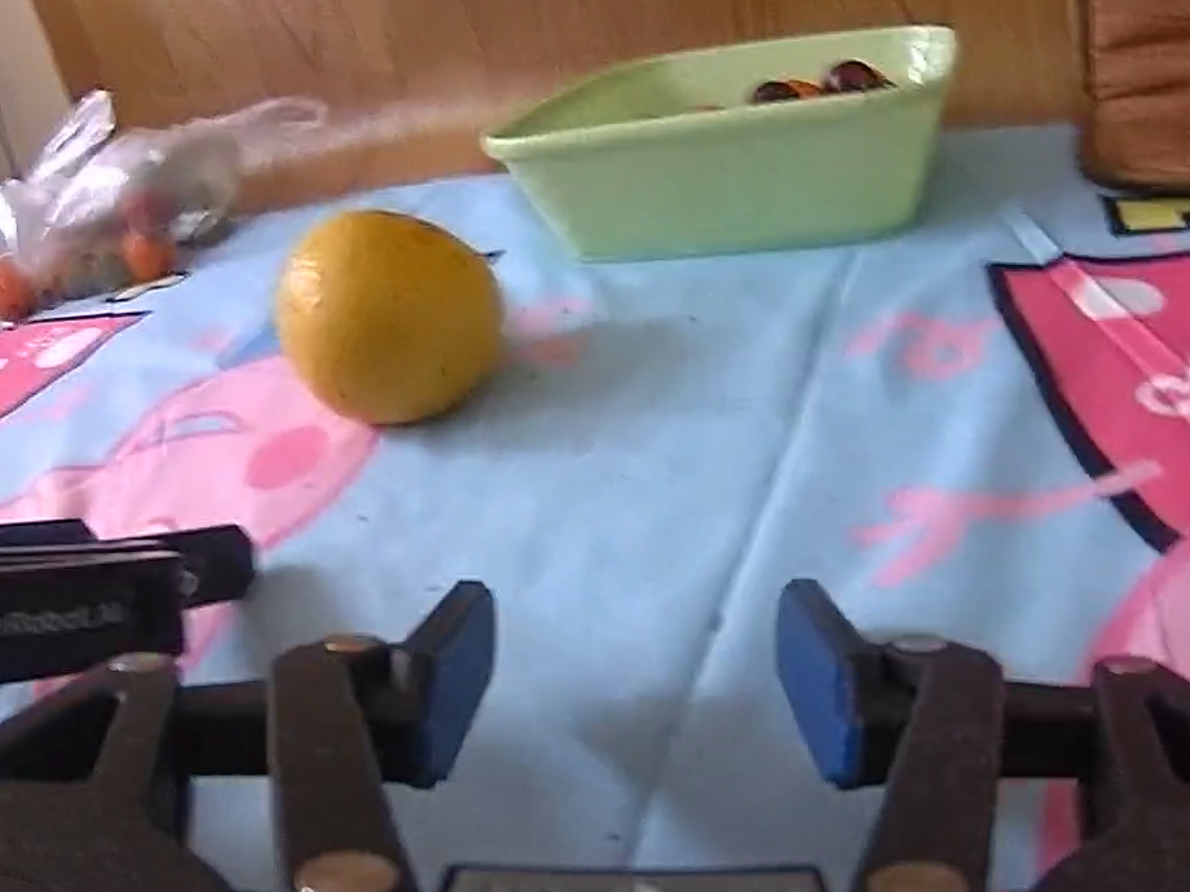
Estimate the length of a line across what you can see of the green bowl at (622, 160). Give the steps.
Actual span ≈ 14.7 cm
Edges: (512, 172), (936, 127)
Span in the image = √((936 - 512)² + (172 - 127)²) = 426 px
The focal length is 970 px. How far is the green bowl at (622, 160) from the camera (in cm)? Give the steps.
Depth = focal length · actual span / span in the image = 970 · 14.7 / 426 = 33.5 cm
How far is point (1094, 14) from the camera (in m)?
0.395
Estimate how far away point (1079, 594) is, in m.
0.156
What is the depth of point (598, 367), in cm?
27.9
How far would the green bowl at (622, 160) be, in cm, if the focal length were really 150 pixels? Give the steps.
Depth = focal length · actual span / span in the image = 150 · 14.7 / 426 = 5.2 cm
